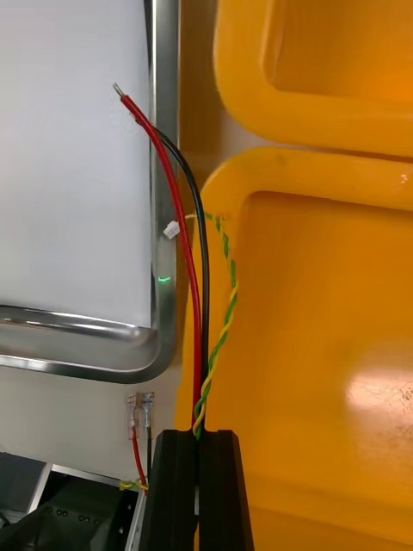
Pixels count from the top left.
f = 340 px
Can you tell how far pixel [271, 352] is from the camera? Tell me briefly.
Relative to the camera, pixel [271, 352] sits at a depth of 0.224 metres.
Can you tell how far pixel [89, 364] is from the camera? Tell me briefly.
Relative to the camera, pixel [89, 364] sits at a depth of 0.214 metres.
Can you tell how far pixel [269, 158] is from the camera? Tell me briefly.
Relative to the camera, pixel [269, 158] sits at a depth of 0.116 metres.
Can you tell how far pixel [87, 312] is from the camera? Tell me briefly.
Relative to the camera, pixel [87, 312] sits at a depth of 0.233 metres.
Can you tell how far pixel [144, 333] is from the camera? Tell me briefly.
Relative to the camera, pixel [144, 333] sits at a depth of 0.224 metres.
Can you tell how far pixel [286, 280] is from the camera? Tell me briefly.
Relative to the camera, pixel [286, 280] sits at a depth of 0.202 metres.
